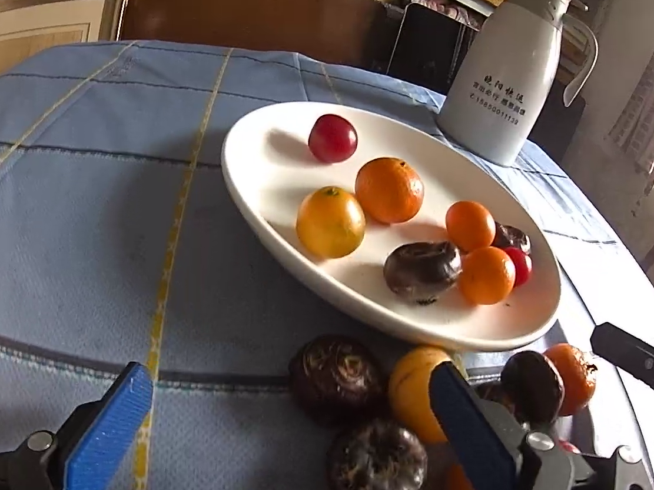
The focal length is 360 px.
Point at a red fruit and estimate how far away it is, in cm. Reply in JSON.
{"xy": [332, 140], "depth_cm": 26.0}
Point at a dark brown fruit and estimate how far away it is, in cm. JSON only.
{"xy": [378, 463], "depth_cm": 11.4}
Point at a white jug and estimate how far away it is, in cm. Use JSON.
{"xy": [505, 76], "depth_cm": 37.3}
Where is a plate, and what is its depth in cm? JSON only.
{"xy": [270, 169], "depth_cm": 24.7}
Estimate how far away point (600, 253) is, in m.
0.356
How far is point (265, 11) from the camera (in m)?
0.928
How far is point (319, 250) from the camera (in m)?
0.185
